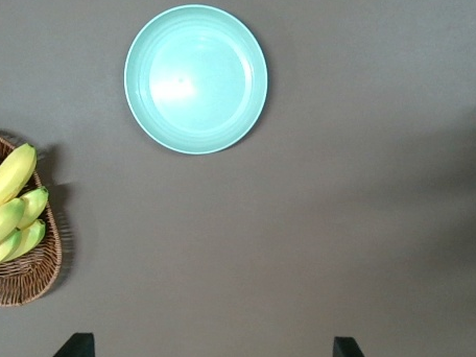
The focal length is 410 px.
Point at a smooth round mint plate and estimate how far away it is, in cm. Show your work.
Position in the image: (196, 69)
Edge pixels: (195, 4), (195, 153)
Size in pixels = 153 - 4 = 149 px
Physical size ≈ 19.9 cm
Depth = focal length × physical size / size in pixels = 410 × 19.9 / 149 = 54.8 cm
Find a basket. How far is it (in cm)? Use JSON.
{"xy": [13, 283], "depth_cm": 64.6}
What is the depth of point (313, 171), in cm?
60.7
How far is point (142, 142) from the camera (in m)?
0.601
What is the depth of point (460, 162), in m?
0.600
